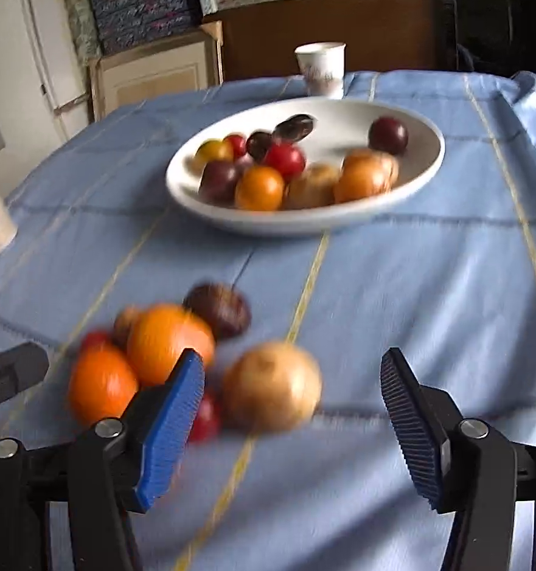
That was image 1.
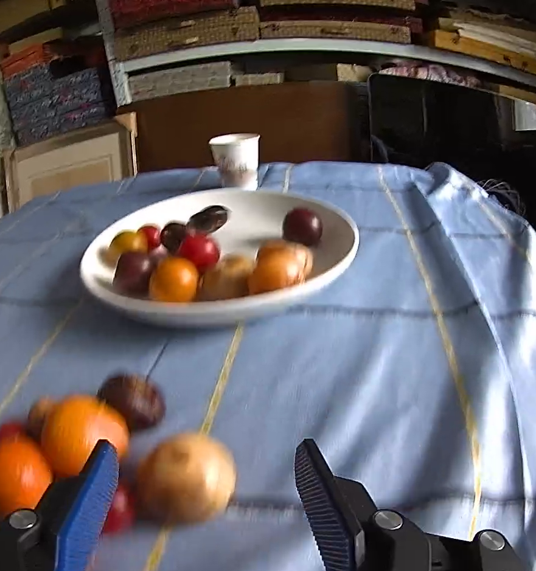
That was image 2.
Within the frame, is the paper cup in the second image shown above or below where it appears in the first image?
below

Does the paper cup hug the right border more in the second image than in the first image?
no

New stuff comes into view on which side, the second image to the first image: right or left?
left

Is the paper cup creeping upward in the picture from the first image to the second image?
no

